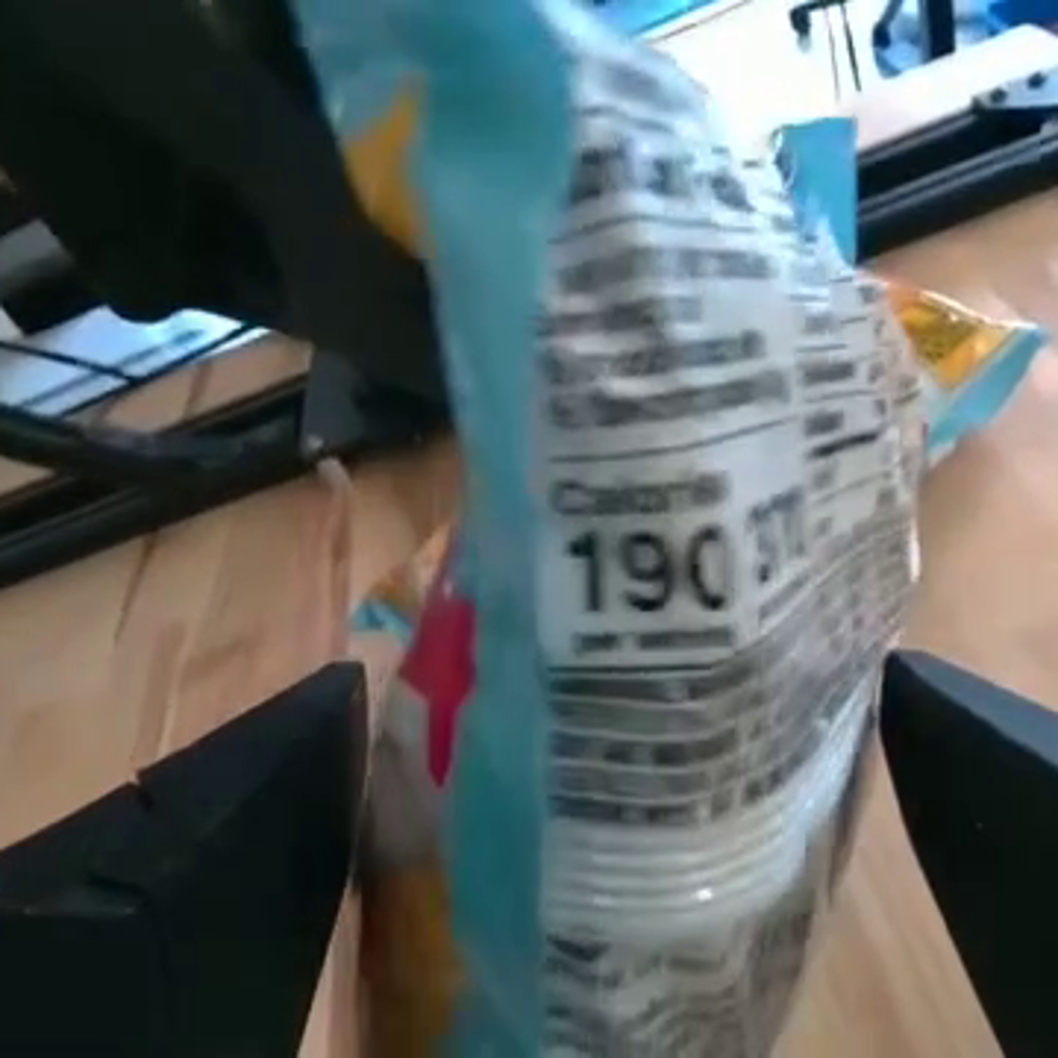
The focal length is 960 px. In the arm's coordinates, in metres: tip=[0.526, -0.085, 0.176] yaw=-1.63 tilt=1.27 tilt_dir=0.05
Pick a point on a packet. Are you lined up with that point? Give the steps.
Packet: pixel (686, 530)
Where the gripper would land if lowered straight down: (635, 690)
Gap right in the picture ≈ 0.014 m
Gap up in the picture ≈ -0.024 m (measured parallel to the ground, though from here the point appears above the landing spot)
Picture right, in the arm's axes = (cos(yaw), sin(yaw)) = (cos(-1.63), sin(-1.63)) = (-0.059, -0.998)
Picture up, in the arm's axes = (-sin(yaw), cos(yaw)) = (0.998, -0.059)
Move = gap right × picture right + gap up × picture up = 0.014 × (-0.059, -0.998) + (-0.024) × (0.998, -0.059) = (-0.025, -0.013) m
Goal = tip + move = (0.526, -0.085) + (-0.025, -0.013) = (0.501, -0.098) m
Length of the move = √((-0.025)² + (-0.013)²) = 0.028 m
Lined up (within 0.02 m)? 0.028 ≥ 0.02, so no
